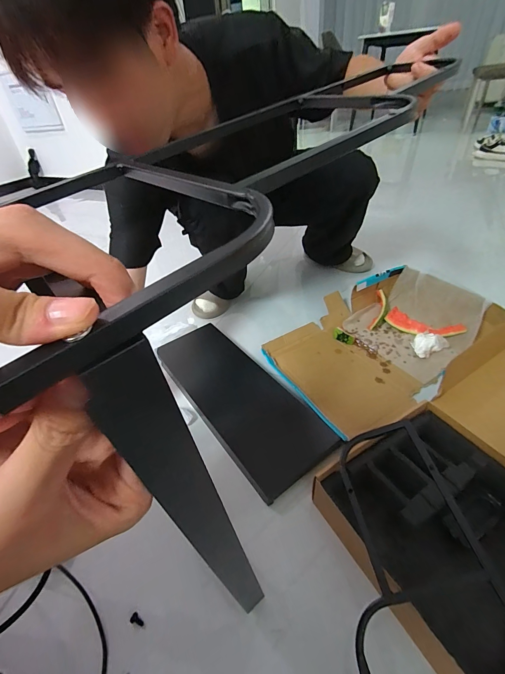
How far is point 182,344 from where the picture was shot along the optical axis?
81.7cm

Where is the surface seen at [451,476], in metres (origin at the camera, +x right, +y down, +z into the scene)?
(0.299, 0.210, 0.472)

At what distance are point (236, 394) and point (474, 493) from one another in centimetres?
44.3

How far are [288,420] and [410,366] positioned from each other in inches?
13.24

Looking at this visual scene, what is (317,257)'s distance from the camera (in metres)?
1.082

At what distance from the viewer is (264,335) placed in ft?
2.888

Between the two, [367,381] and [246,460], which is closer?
[246,460]

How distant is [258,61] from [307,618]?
2.820 feet

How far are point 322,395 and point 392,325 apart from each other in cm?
30.2

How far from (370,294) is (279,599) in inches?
29.05

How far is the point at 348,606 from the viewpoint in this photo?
0.410 meters

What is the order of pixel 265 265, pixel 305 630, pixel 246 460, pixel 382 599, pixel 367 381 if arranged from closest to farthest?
1. pixel 382 599
2. pixel 305 630
3. pixel 246 460
4. pixel 367 381
5. pixel 265 265

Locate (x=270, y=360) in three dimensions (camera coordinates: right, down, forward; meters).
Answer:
(0.043, 0.057, 0.763)

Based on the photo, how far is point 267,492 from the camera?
53.0 cm

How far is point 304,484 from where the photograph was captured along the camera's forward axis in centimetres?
52.9

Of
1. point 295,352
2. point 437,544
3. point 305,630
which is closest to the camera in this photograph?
point 305,630

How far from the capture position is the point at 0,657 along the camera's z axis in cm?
41.6

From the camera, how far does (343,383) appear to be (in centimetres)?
70.5

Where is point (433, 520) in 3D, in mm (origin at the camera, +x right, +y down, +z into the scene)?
(267, 270, 462)

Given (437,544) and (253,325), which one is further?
(253,325)

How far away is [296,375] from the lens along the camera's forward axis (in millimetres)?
739

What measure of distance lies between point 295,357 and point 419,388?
0.279 meters

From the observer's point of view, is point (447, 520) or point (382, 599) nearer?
point (382, 599)
